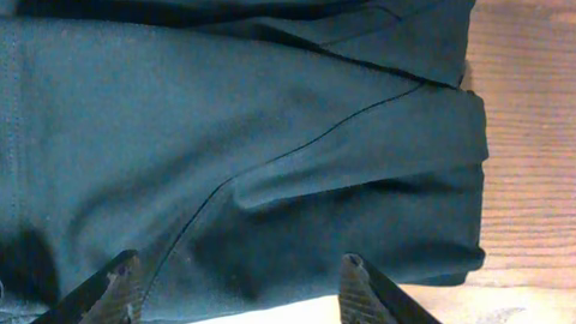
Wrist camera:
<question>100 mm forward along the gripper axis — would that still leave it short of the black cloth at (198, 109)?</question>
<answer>No</answer>
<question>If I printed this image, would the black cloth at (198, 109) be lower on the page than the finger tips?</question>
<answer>No</answer>
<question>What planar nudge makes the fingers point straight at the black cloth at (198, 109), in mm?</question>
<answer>18 mm to the left, 15 mm up</answer>
